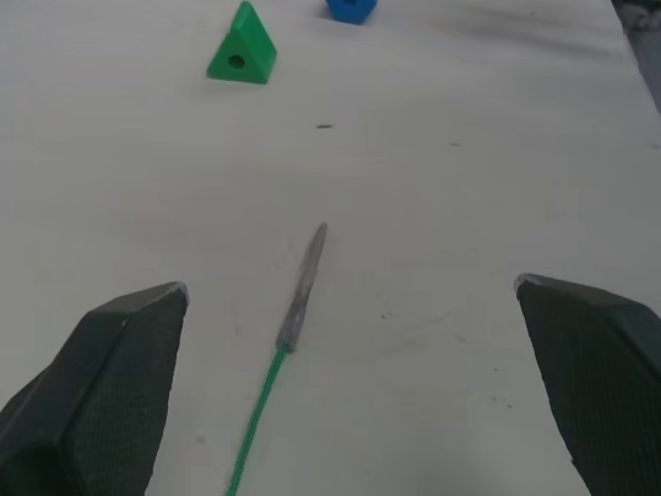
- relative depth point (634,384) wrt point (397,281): -3.9 in.
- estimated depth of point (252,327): 6.1 in.
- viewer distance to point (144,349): 3.0 in.
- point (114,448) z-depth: 2.6 in.
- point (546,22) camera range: 12.1 in.
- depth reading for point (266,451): 5.1 in.
